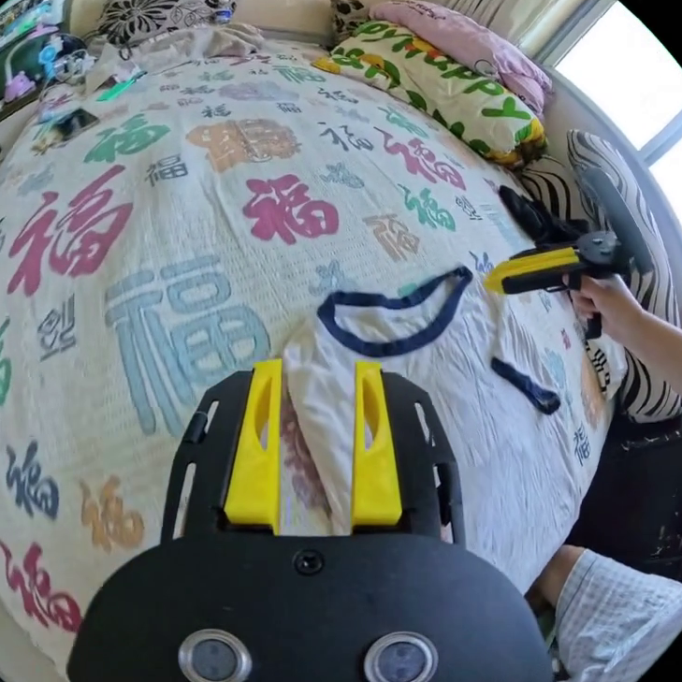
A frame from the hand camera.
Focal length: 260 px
Could you estimate how far the white t-shirt seen at 443,384 is from the camera?
27.7 centimetres
Work out how much farther pixel 92,326 lies from the camera than pixel 205,499 does.
11.2 centimetres
What's the length of the vector from pixel 222,192 to the patterned bedspread seen at 172,207?
6.4 centimetres
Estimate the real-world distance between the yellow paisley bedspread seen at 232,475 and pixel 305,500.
This photo doesn't show any yellow paisley bedspread.
